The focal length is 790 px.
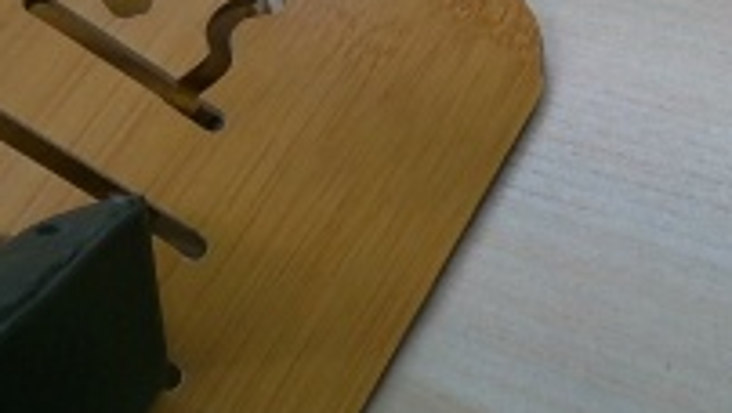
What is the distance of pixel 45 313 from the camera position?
2.62 inches

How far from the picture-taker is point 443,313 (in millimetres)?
113

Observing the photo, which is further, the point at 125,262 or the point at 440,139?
the point at 440,139

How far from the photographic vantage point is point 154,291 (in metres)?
0.084

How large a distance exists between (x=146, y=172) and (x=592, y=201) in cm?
6.2

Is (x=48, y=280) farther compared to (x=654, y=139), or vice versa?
(x=654, y=139)

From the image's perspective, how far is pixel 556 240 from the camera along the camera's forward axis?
0.113 meters

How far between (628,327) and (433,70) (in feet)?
0.144

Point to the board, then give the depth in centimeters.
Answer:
[302,117], 9.9 centimeters

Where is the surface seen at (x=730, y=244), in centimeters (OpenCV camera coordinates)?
(5.1, 0.5, 10.5)

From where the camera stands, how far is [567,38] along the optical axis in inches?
5.00

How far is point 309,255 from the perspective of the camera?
0.096 m

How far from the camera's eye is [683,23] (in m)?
0.122

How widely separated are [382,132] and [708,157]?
5.0 cm

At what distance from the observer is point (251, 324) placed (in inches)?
3.71

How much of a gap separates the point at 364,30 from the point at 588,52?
4.3cm

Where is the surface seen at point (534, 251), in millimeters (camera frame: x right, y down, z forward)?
(25, 7, 113)

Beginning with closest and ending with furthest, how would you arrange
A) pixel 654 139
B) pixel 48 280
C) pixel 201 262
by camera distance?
pixel 48 280, pixel 201 262, pixel 654 139
